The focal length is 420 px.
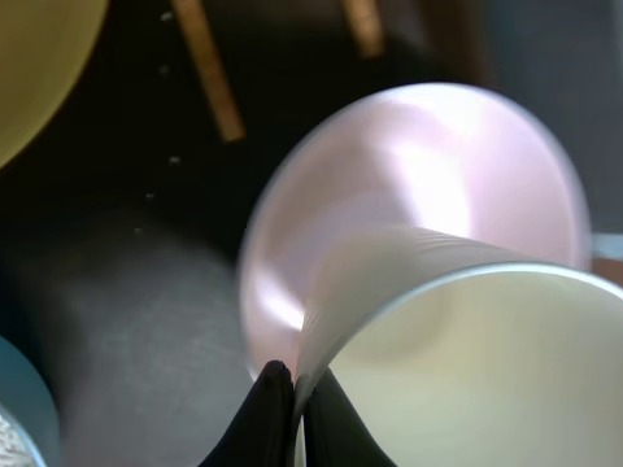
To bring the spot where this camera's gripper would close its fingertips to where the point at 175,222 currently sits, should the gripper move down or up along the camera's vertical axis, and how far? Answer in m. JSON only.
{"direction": "up", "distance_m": 0.038}

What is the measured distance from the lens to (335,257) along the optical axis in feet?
0.517

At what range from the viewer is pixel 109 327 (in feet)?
0.479

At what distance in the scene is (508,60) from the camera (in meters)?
0.176

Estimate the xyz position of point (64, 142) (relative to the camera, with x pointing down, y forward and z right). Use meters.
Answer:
(-0.030, 0.132, -0.080)

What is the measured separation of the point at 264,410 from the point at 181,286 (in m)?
0.091

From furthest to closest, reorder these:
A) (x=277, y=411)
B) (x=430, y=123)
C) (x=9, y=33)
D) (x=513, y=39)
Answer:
(x=513, y=39)
(x=430, y=123)
(x=9, y=33)
(x=277, y=411)

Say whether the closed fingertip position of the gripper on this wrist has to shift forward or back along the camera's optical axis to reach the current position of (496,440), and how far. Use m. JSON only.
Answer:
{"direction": "forward", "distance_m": 0.029}

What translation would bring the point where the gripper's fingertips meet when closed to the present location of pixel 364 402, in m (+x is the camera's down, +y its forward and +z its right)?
(0.022, 0.045, 0.023)

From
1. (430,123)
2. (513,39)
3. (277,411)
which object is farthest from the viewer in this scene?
(513,39)

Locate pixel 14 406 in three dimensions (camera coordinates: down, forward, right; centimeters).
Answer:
(4.7, 10.9, -8.0)

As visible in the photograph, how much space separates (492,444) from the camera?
12.4cm

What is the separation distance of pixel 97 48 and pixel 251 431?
12.6 centimetres

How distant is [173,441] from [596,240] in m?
0.212

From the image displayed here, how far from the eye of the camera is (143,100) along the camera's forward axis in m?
0.137

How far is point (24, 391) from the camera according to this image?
119mm

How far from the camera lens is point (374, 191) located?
0.161 m

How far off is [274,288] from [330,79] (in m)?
0.081

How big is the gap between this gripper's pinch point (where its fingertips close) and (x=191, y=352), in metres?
0.075

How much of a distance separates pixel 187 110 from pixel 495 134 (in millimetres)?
106

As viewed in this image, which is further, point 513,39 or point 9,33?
point 513,39

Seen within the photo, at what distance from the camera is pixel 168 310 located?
0.152 metres

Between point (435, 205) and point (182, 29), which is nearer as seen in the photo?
point (182, 29)

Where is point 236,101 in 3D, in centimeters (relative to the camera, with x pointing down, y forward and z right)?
(-4.6, 14.7, -2.6)

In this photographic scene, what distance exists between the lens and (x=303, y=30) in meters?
0.150

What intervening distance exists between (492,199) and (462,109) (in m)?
0.038

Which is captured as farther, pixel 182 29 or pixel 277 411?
pixel 182 29
